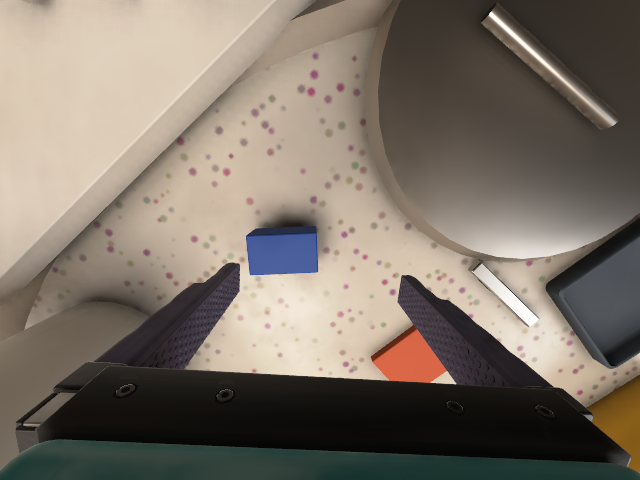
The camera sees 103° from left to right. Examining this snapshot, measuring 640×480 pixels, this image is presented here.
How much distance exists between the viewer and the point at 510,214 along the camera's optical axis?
285 mm

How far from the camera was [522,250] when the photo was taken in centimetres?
29.6

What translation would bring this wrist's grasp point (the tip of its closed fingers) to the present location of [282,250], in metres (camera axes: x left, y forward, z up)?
(0.040, 0.065, 0.024)

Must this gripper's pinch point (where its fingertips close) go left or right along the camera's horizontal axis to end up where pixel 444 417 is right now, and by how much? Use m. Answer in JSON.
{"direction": "right", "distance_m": 0.030}

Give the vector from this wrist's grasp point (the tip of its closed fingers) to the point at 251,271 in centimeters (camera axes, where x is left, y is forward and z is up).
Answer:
(7.4, 6.9, 0.1)

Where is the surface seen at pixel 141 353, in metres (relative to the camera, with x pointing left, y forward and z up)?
(0.064, 0.091, -0.041)

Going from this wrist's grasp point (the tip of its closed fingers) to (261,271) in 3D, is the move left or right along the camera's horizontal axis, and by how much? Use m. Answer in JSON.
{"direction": "left", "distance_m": 0.064}

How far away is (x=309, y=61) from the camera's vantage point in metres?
0.272

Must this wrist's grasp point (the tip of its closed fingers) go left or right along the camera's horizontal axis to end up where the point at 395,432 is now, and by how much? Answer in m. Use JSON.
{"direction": "right", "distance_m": 0.017}

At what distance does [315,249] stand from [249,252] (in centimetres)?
7.0

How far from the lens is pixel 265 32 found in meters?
0.235

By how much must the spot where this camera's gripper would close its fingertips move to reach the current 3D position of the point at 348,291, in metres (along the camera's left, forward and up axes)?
(-0.037, 0.125, -0.032)

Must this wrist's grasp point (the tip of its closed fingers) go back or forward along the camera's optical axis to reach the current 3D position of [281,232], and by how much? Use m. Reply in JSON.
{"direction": "forward", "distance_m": 0.069}

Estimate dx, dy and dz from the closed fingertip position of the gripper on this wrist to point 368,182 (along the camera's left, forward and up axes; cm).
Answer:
(-5.7, 9.6, 10.3)

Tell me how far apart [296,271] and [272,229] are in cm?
5.9

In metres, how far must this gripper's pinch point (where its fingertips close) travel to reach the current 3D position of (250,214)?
0.147

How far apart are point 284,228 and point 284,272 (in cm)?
5.4

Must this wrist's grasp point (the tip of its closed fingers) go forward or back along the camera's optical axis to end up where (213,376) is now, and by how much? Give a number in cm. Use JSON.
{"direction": "back", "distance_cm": 13.6}

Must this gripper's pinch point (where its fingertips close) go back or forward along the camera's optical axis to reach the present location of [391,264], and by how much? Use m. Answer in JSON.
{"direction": "forward", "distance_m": 0.118}

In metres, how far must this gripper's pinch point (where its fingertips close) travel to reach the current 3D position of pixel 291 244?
0.077
